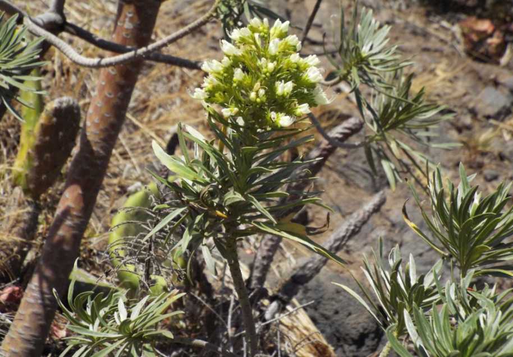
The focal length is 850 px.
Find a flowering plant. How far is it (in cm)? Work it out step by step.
Position in the image: (243, 150)
Edges: (252, 355), (277, 21)
Apparent size = sqrt((277 - 252)^2 + (355 - 21)^2) = 335 px
Real size ≈ 26.5 cm
Depth = focal length * real size / apparent size = 850 * 26.5 / 335 = 67.2 cm
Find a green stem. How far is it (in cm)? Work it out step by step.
Position in the image: (240, 291)
Edges: (228, 239), (256, 353)
Apparent size = sqrt((256 - 228)^2 + (353 - 239)^2) = 117 px
Real size ≈ 9.9 cm
Depth = focal length * real size / apparent size = 850 * 9.9 / 117 = 71.9 cm
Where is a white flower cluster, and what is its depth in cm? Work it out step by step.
Position in the image: (262, 77)
Edges: (205, 77), (322, 77)
Apparent size = 322 - 205 = 117 px
Real size ≈ 9.0 cm
Depth = focal length * real size / apparent size = 850 * 9.0 / 117 = 65.4 cm
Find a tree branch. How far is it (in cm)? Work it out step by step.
Position in the image: (126, 49)
Edges: (64, 30), (200, 68)
Apparent size = sqrt((200 - 64)^2 + (68 - 30)^2) = 141 px
Real size ≈ 15.7 cm
Depth = focal length * real size / apparent size = 850 * 15.7 / 141 = 94.6 cm
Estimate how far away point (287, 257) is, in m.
1.329
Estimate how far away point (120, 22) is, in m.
0.949
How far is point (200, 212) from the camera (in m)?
0.694
